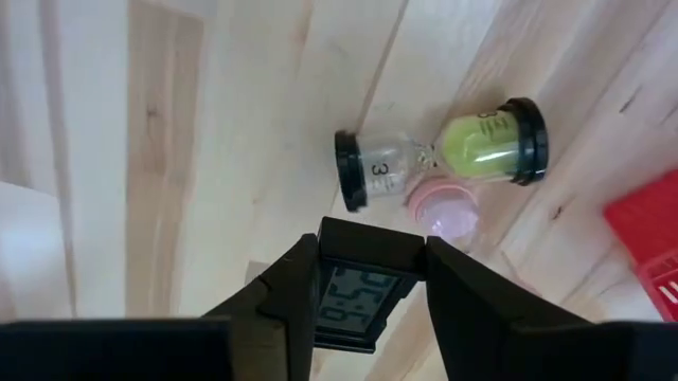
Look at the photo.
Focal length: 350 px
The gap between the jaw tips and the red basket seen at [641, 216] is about 19.3 cm.
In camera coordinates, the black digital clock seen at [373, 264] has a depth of 10.0 cm.
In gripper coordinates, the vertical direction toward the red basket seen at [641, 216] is down.
